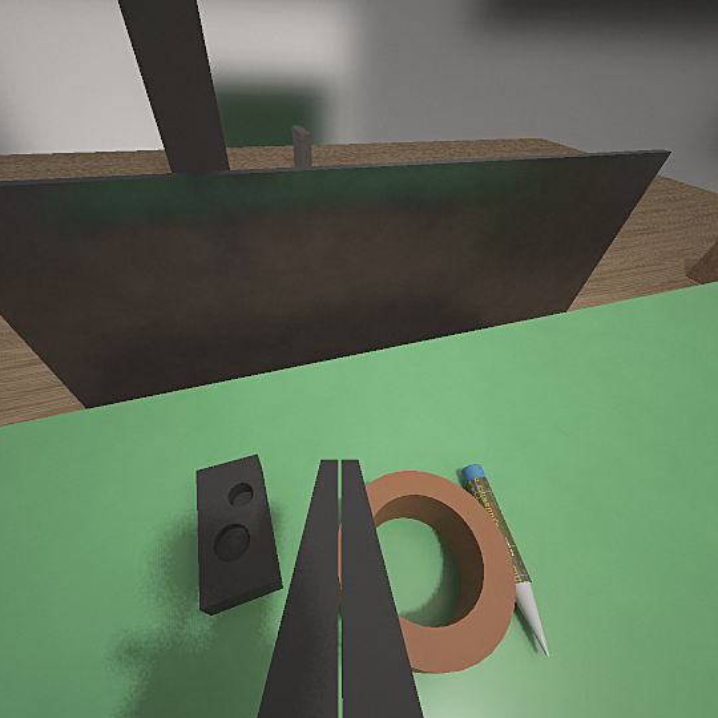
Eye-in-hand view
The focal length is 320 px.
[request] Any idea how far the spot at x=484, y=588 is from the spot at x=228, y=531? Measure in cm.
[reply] Approximately 18 cm.
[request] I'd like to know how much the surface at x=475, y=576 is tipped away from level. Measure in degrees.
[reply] Approximately 90°.
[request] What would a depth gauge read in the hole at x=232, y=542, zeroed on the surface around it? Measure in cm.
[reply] Approximately 1 cm.
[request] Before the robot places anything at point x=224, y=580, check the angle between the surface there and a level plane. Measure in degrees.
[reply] Approximately 0°.
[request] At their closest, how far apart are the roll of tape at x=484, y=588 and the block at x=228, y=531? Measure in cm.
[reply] Approximately 4 cm.
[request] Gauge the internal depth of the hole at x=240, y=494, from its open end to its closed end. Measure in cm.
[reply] Approximately 2 cm.
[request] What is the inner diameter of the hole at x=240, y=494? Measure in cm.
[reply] Approximately 2 cm.
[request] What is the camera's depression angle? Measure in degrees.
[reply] Approximately 44°.
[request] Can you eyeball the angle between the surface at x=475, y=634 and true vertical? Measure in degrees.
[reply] Approximately 90°.
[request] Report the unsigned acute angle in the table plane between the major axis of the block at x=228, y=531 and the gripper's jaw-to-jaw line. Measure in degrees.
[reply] Approximately 72°.
